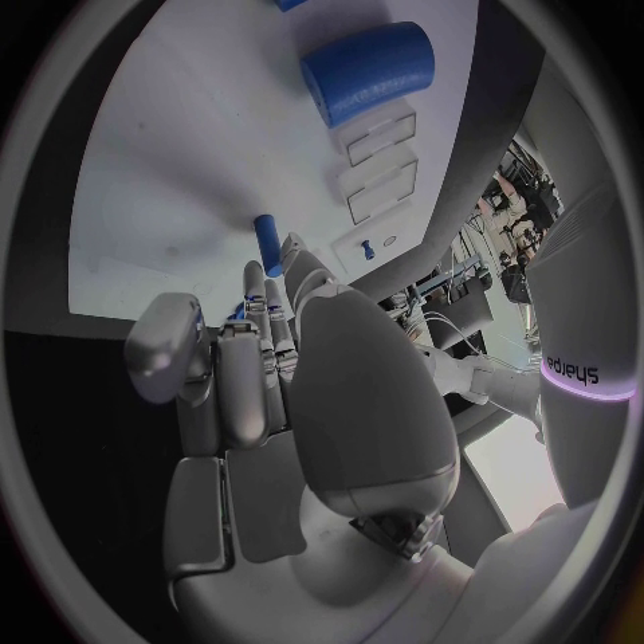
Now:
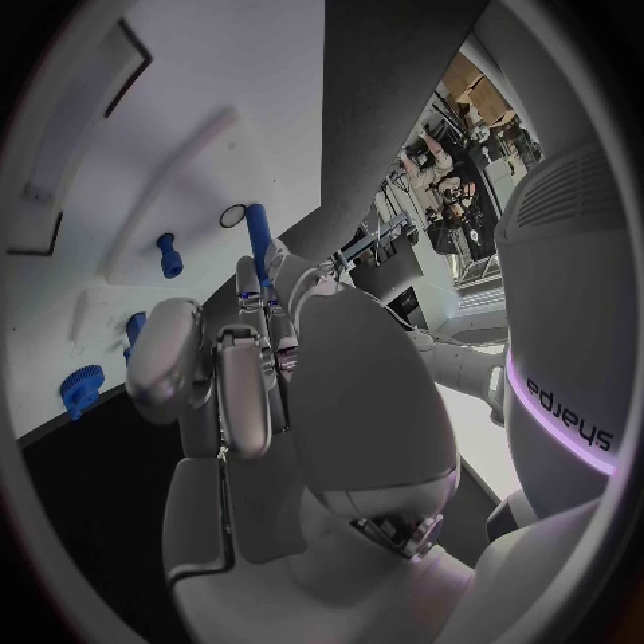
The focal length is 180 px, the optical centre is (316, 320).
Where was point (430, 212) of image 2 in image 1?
[503, 256]
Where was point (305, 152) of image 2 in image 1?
[423, 215]
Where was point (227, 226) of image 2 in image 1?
[383, 244]
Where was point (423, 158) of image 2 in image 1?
[498, 200]
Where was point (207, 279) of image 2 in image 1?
[353, 272]
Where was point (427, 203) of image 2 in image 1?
[501, 246]
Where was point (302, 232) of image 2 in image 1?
[404, 259]
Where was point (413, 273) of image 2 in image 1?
[484, 316]
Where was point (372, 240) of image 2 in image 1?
[445, 279]
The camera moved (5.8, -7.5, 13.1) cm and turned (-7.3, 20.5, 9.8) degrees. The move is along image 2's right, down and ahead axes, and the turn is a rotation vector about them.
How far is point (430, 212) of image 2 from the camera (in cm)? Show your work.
In image 1: (503, 256)
Lens distortion: too large to triangulate
Estimated depth ≈ 212.7 cm
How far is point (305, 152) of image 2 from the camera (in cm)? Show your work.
In image 1: (423, 215)
Lens distortion: too large to triangulate
Estimated depth ≈ 11.2 cm
